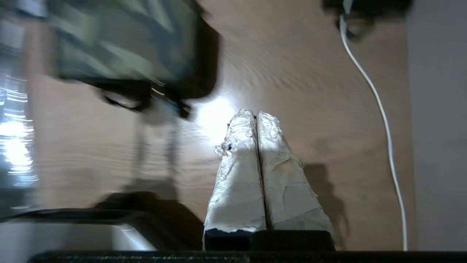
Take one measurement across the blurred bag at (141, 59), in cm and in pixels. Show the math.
True span ≈ 36.6 cm
Opposite edges: (54, 59), (217, 59)
Span in the image = 217 - 54 = 163 px
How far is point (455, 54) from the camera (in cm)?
46.1
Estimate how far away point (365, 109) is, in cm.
60.3
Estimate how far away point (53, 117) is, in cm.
67.2
